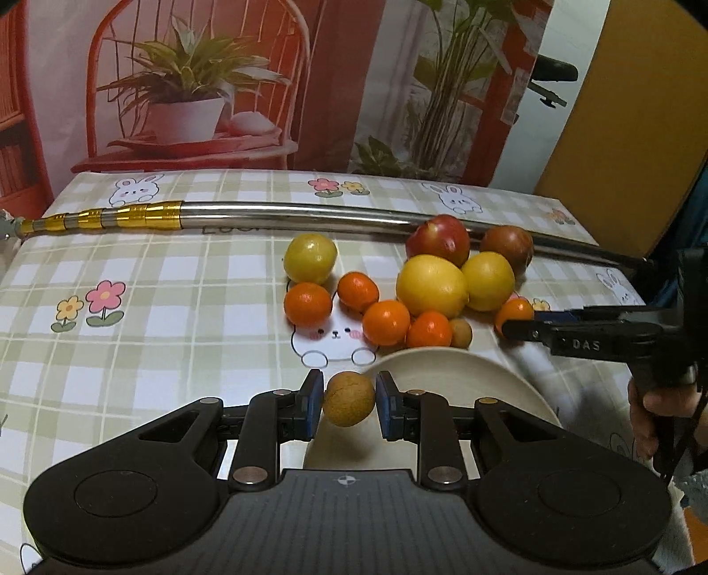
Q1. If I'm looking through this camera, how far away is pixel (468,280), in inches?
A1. 10.9 inches

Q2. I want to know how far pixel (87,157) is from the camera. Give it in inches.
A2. 16.8 inches

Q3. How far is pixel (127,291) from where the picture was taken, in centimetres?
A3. 23.8 centimetres

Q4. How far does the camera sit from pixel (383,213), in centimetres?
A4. 33.4 centimetres

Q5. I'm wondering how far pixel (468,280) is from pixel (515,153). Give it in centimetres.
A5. 88.6 centimetres

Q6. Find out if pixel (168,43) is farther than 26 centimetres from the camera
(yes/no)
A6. yes

